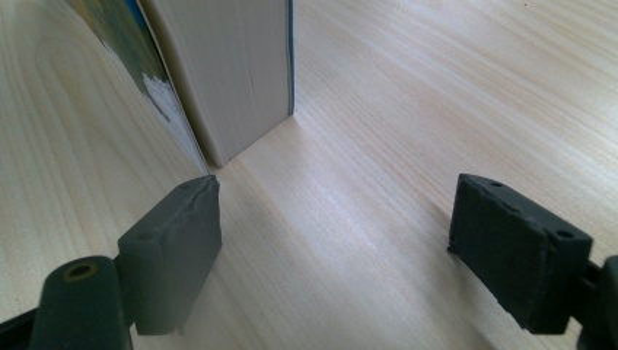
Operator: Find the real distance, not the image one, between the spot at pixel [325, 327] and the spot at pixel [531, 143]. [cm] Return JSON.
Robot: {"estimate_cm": 10.5}
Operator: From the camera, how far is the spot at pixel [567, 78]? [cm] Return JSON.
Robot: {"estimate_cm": 14.0}
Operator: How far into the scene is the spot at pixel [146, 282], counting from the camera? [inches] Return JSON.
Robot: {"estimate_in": 2.4}
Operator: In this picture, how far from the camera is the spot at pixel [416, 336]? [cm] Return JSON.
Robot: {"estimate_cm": 9.1}
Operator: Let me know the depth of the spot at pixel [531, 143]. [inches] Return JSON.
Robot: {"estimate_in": 4.9}
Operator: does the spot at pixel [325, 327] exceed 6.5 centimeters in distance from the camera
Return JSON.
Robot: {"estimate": true}
